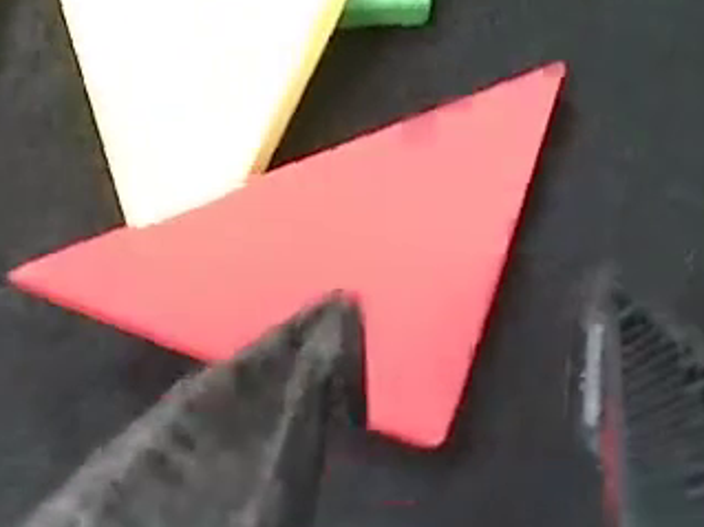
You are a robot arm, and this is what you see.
What's the camera depth reading for point x=427, y=424? Tell me briefly.
Its depth is about 16.0cm.
Tell me how far it is between point x=420, y=270 and the red triangle @ x=325, y=239. Tell me briefly.
Looks like 1.7cm.
Quick one: depth of the red triangle @ x=325, y=239? Tell me briefly.
It's roughly 16.6cm from the lens.
Next, the distance between point x=409, y=477 and point x=521, y=492. Tell me briefly.
Estimated: 1.9cm.
Report the depth value at point x=590, y=208. Tell me briefly.
Depth: 17.7cm.
